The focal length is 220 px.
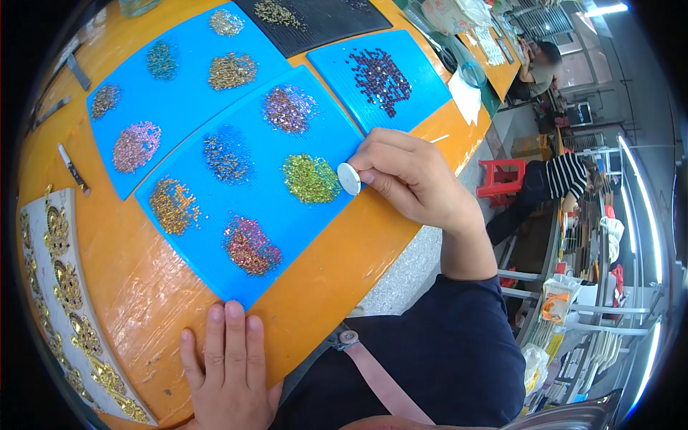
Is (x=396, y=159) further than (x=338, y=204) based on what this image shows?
No

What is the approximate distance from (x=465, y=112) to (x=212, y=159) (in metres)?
0.385

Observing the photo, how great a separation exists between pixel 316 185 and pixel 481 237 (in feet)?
0.662

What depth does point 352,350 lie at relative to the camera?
21.6cm

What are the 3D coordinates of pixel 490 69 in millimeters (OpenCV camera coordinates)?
(413, -433, 470)

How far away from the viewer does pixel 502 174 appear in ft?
5.777

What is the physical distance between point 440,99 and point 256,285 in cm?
33.5

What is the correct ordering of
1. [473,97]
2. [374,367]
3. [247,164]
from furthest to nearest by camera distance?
[473,97], [374,367], [247,164]

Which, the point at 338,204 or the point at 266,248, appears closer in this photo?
the point at 266,248

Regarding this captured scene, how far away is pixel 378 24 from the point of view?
232 mm

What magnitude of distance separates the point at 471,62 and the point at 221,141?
42.3cm

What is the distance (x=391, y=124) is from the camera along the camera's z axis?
235 millimetres

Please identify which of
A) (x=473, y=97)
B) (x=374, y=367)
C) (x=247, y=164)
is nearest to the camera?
(x=247, y=164)

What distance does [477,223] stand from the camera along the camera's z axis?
0.217 metres

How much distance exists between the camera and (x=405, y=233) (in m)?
0.248

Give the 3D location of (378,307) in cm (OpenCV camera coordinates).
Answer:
(13.9, 54.5, 117.3)

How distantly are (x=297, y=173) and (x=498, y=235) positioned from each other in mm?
2188

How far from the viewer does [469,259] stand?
0.270 m

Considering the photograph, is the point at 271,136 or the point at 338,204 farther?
the point at 338,204

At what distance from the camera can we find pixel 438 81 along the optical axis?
0.935 feet

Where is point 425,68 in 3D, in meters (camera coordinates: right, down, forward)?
(0.107, -0.218, 0.271)

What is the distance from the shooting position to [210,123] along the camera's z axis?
14.3 centimetres

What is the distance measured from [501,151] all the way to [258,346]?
2782 millimetres
